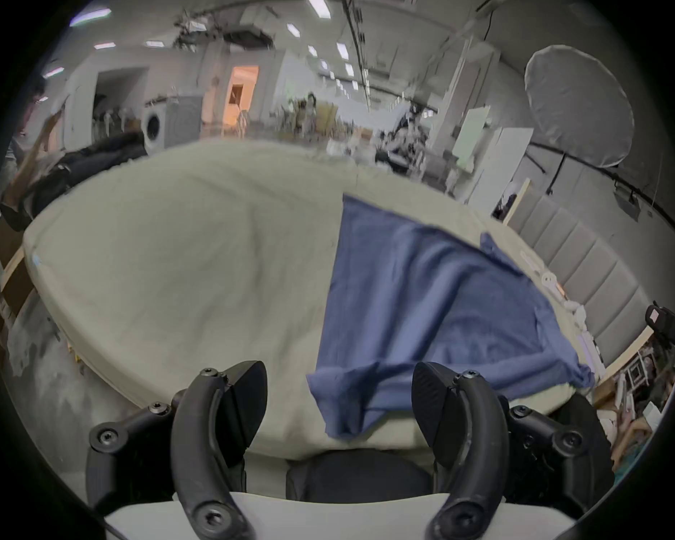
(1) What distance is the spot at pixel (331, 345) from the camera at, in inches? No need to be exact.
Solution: 7 in
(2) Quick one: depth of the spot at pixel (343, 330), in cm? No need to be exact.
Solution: 19 cm
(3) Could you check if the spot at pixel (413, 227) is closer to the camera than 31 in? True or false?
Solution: true
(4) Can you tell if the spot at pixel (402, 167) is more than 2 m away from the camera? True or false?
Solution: true
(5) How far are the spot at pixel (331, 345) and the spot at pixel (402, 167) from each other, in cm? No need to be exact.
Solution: 421 cm
